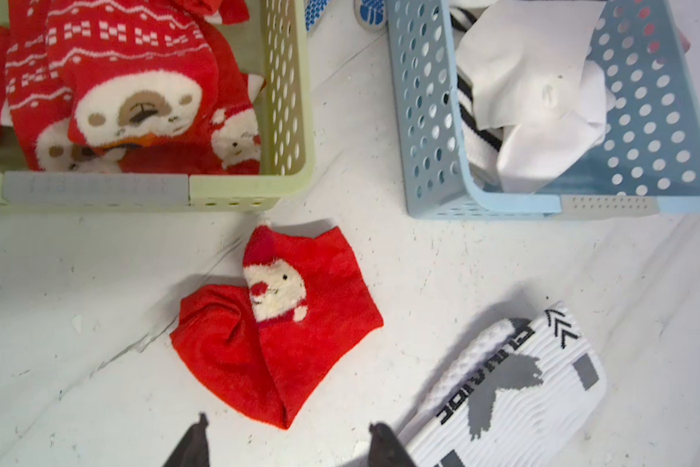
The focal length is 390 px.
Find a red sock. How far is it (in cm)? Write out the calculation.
Pixel: (312, 305)
Endpoints: (211, 390), (347, 243)
Apparent size = sqrt((347 - 211)**2 + (390 - 243)**2) = 200 px
True size ~ 12.6 cm
Depth = focal length * true size / apparent size = 390 * 12.6 / 200 = 24.6 cm
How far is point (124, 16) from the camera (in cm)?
20.1
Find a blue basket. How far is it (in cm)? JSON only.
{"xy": [648, 174], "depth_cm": 31.1}
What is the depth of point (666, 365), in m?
0.332
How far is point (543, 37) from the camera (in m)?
0.278
